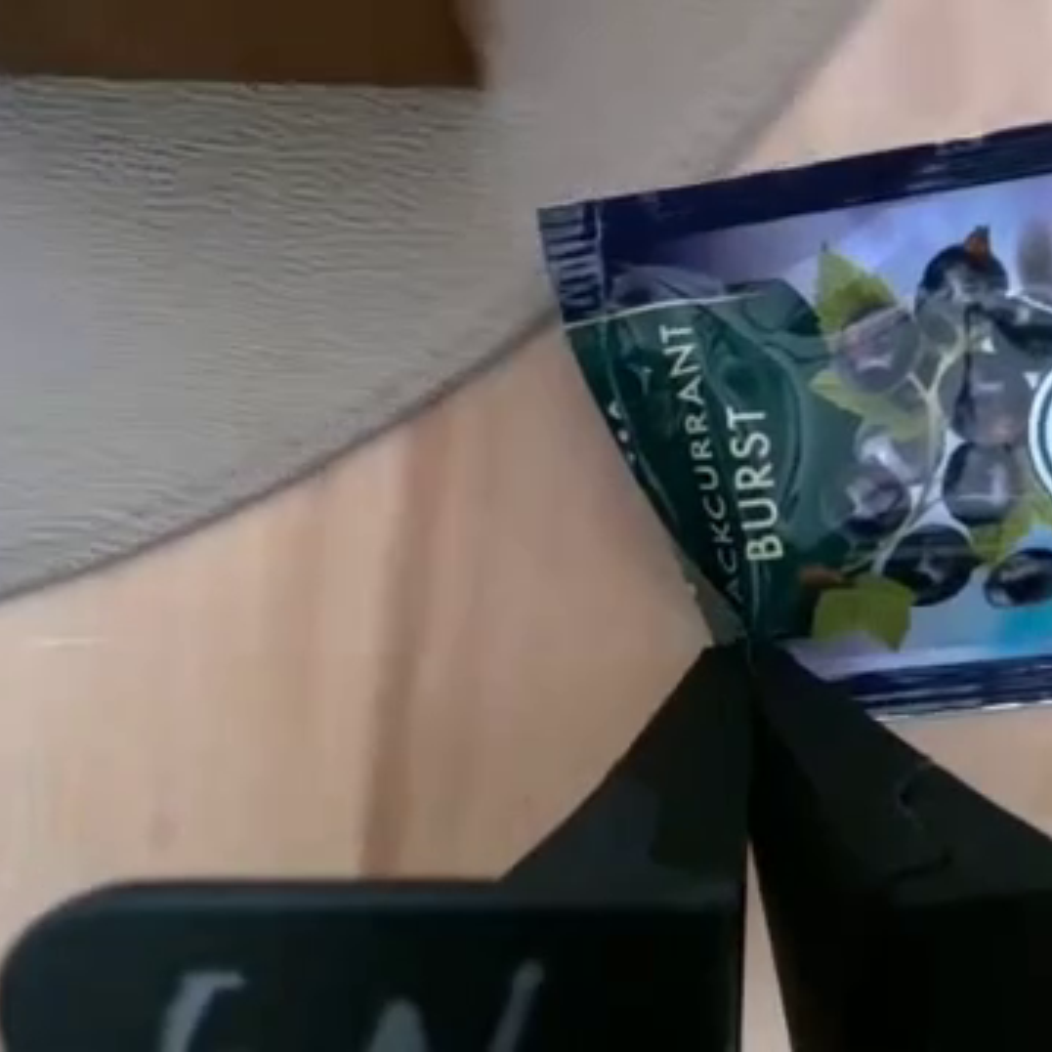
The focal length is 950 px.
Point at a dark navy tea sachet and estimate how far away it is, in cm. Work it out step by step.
Position in the image: (924, 338)
Opposite edges: (915, 148), (1009, 700)
Size in pixels = √((1009 - 915)² + (700 - 148)²) = 560 px
Actual size ≈ 5.9 cm
Distance from the camera = focal length × actual size / size in pixels = 950 × 5.9 / 560 = 10.0 cm
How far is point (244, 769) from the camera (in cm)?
10.3
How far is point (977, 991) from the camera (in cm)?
4.5
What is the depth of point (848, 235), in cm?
9.5
